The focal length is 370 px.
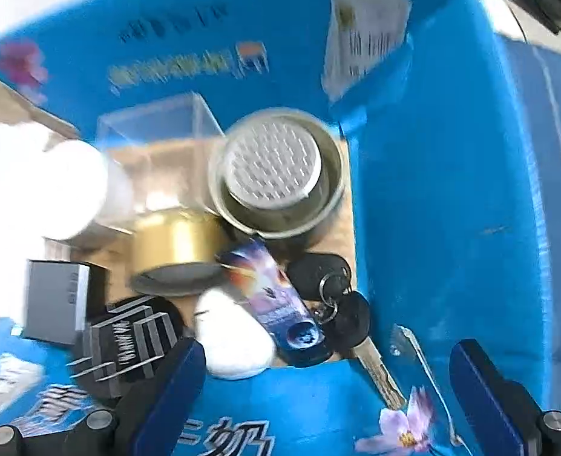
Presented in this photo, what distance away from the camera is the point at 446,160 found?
15.0cm

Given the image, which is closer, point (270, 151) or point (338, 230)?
point (270, 151)

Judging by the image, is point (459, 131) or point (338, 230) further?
point (338, 230)

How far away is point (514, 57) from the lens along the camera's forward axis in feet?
0.781

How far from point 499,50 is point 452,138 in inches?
1.79

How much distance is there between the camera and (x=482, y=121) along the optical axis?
5.09 inches

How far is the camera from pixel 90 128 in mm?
245

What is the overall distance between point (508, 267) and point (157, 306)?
173 millimetres

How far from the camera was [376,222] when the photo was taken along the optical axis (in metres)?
0.202

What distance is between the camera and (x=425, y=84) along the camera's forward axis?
6.46 inches

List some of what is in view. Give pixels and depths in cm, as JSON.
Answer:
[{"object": "white earbud case", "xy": [233, 335], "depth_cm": 18.9}]

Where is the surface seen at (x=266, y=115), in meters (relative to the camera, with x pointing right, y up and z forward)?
(-0.008, 0.056, 0.182)

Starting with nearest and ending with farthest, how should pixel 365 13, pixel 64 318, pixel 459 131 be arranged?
pixel 459 131 → pixel 365 13 → pixel 64 318

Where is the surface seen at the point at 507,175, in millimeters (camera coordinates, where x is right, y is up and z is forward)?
(82, 20, 116)

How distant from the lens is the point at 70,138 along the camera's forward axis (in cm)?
25.1

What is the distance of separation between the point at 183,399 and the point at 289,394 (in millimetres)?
102

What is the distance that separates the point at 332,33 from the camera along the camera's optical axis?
0.177 meters

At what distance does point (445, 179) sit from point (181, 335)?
0.477 ft
